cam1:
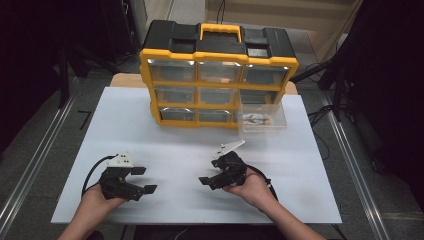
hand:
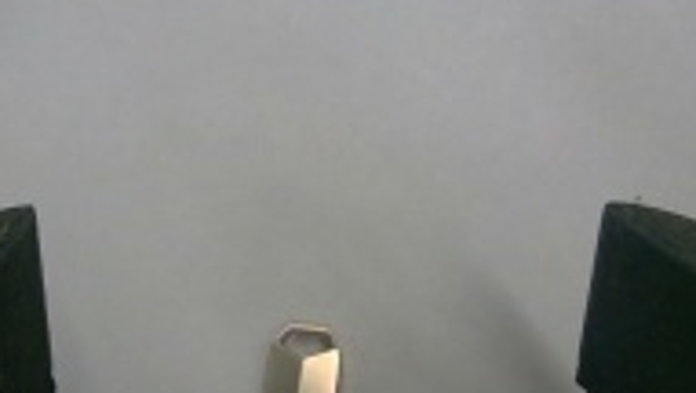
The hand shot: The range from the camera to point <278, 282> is 5.5in.
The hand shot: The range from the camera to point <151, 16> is 6.6in.
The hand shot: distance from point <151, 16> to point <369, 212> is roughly 2.6in
